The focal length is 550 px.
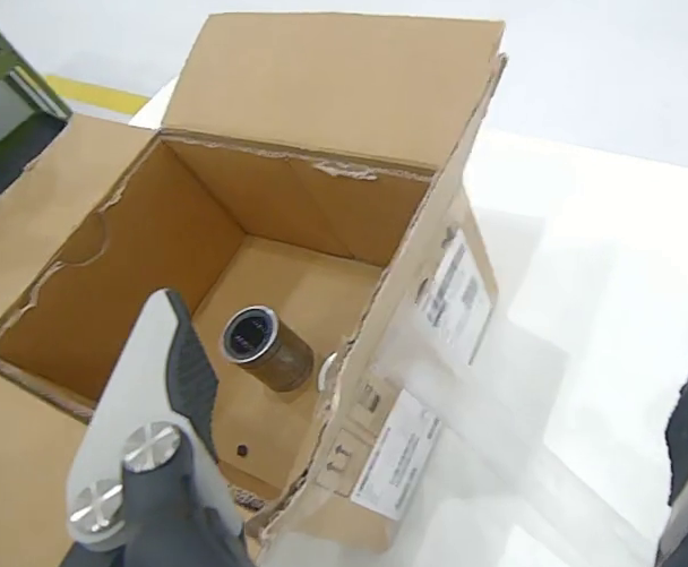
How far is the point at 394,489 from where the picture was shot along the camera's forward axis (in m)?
0.380

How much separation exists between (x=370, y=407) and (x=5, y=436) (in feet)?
0.779

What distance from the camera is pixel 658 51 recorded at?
1.450 meters

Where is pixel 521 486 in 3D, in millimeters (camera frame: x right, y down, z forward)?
(127, 154, 391)

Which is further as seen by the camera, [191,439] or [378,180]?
[378,180]

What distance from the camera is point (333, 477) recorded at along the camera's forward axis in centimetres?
30.2

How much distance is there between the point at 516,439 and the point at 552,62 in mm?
1533

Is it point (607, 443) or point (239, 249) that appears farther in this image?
point (239, 249)

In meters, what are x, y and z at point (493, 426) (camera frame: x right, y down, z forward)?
(0.114, 0.116, 0.422)

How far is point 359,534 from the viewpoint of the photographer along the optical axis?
35.2cm

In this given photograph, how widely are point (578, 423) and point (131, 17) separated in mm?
2977

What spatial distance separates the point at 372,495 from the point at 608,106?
143.2 centimetres

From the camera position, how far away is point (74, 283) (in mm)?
502

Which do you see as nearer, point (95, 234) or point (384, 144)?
point (384, 144)

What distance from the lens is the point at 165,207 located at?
547 millimetres

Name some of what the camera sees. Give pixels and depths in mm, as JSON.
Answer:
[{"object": "box", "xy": [330, 84], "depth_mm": 423}, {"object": "dark can", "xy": [271, 350], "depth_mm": 451}]

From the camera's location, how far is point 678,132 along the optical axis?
126.4 cm

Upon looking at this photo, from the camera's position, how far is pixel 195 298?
60.0 centimetres
